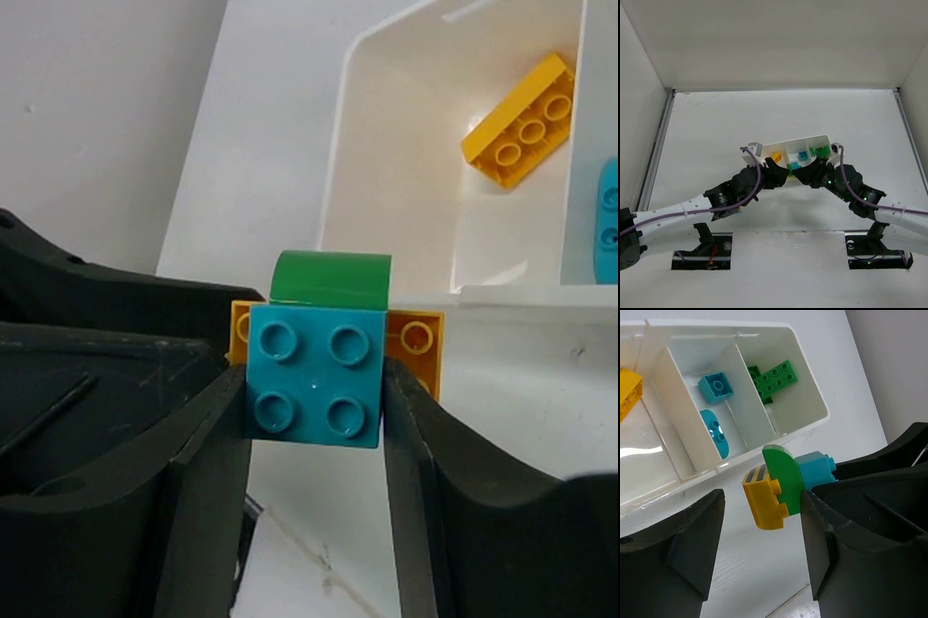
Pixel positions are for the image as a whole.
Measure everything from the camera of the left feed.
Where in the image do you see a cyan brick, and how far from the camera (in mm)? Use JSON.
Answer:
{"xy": [315, 375], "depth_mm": 128}

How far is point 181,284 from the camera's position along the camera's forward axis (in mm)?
202

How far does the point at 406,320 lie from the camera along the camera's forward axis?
154 millimetres

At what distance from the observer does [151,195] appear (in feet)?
2.460

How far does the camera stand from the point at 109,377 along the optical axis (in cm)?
15.7

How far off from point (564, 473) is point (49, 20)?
69.0 centimetres

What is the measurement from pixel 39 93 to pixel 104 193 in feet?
0.426

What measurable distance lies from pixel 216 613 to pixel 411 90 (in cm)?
28.1

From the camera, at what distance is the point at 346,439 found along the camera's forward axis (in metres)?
0.127

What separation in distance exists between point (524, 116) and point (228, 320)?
0.179 meters

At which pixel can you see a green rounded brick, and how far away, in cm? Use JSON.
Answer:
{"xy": [331, 278], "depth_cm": 15.2}

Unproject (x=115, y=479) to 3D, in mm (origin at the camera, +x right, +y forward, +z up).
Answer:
(-26, 78, -23)

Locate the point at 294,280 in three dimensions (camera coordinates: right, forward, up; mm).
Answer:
(-4, 152, 8)

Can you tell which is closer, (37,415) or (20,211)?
(37,415)

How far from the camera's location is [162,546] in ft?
0.233

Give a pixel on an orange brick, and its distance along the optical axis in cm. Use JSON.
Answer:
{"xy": [415, 346], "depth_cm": 15.6}

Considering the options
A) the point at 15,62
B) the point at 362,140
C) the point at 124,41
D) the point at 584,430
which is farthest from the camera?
the point at 124,41

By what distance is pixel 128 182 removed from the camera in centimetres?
73.0

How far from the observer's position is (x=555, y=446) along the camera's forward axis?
0.263 m

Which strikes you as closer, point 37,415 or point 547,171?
point 37,415
